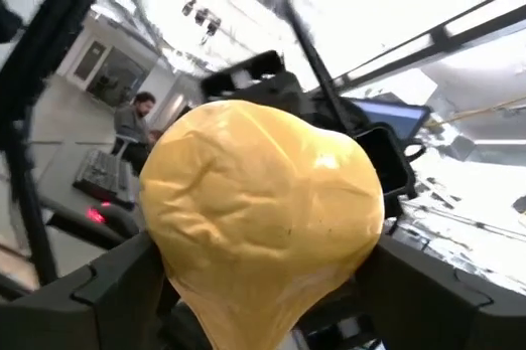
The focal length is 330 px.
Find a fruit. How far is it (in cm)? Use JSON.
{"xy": [257, 191], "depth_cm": 8.2}
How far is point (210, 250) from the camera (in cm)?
8.4
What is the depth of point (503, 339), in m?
0.053
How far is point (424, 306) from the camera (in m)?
0.070
